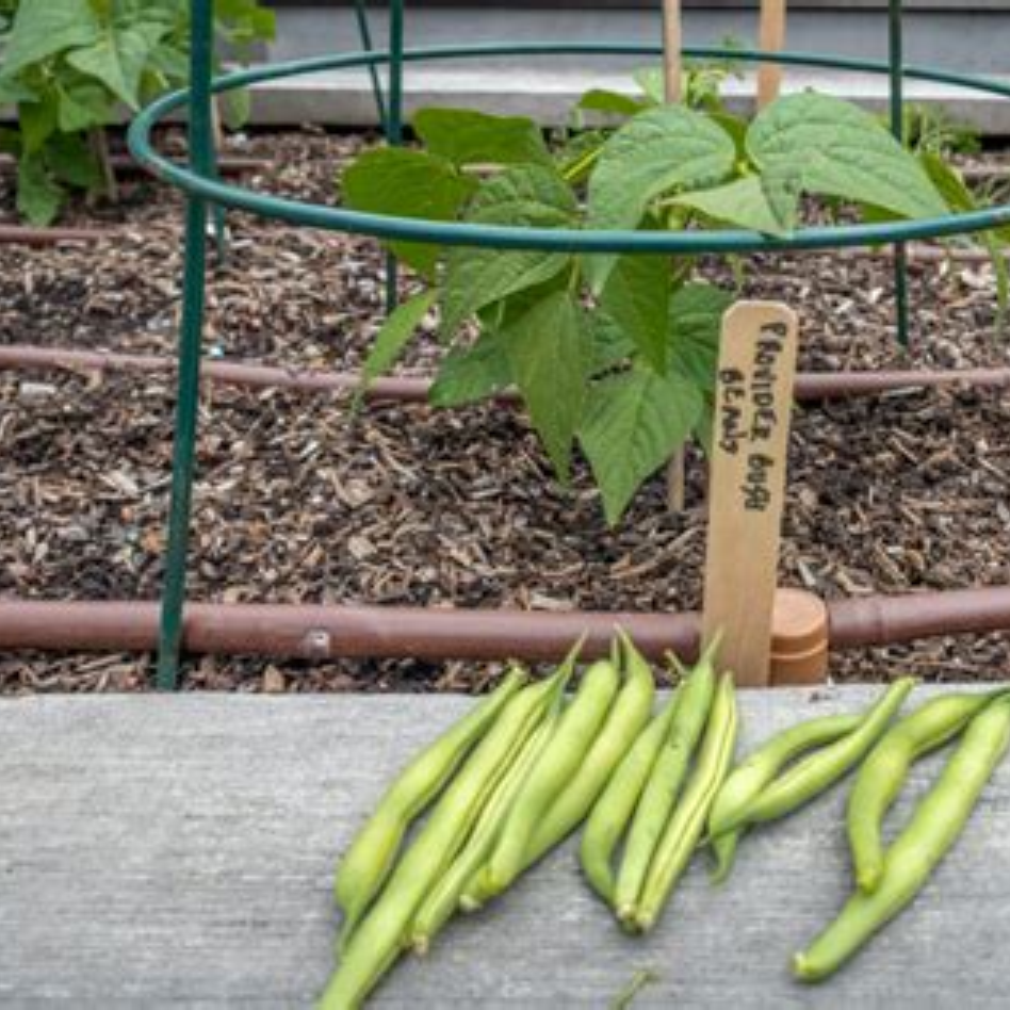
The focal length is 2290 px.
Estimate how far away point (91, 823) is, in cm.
85.3
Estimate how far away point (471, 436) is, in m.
1.22
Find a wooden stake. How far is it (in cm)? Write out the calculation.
Position in the image: (749, 484)
Edge pixels: (739, 682), (759, 302)
Size in pixels = sqrt((759 - 739)**2 + (682 - 302)**2) = 381 px
Physical size ~ 14.9 cm
Distance = focal length * physical size / size in pixels = 2290 * 14.9 / 381 = 89.6 cm
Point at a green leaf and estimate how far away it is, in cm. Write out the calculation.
Position in the image: (842, 155)
Edge pixels: (755, 119), (947, 209)
Size in pixels = sqrt((947 - 755)**2 + (209 - 119)**2) = 212 px
Physical size ~ 7.9 cm
Distance = focal length * physical size / size in pixels = 2290 * 7.9 / 212 = 85.3 cm
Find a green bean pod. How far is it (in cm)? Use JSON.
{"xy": [922, 839], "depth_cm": 83.5}
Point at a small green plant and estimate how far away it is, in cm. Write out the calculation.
Position in the image: (624, 308)
Edge pixels: (381, 327), (944, 161)
Size in pixels = sqrt((944 - 381)**2 + (327 - 161)**2) = 587 px
Physical size ~ 24.7 cm
Distance = focal length * physical size / size in pixels = 2290 * 24.7 / 587 = 96.4 cm
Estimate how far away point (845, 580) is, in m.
1.10
